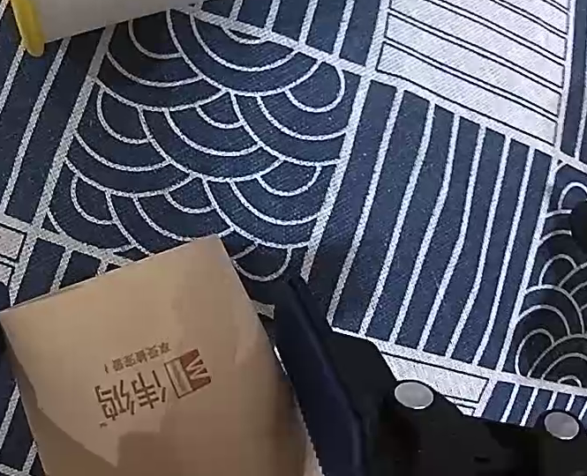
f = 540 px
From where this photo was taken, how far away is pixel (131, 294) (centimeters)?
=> Around 9.5 centimeters.
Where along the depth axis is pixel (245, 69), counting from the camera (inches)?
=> Looks like 5.9 inches.
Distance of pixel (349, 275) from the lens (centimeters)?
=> Depth: 15.8 centimeters.
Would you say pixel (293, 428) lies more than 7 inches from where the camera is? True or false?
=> False.
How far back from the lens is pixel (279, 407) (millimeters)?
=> It's 103 millimeters away.
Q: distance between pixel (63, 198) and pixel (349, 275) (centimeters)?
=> I get 8.4 centimeters.
